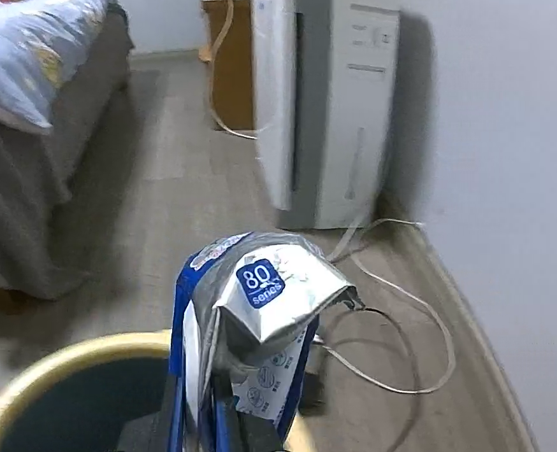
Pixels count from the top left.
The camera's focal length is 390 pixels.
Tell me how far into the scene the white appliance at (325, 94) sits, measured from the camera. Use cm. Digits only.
74.1

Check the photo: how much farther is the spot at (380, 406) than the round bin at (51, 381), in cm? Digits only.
28.6

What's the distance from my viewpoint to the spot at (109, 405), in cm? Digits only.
30.8

